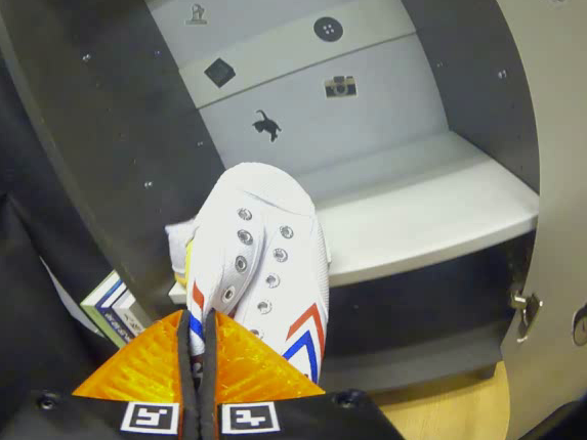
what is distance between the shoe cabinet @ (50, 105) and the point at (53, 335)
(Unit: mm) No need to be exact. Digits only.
815
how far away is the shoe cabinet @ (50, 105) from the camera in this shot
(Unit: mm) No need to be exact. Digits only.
186
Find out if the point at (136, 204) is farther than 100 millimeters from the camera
Yes
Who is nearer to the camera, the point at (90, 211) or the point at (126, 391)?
point at (126, 391)
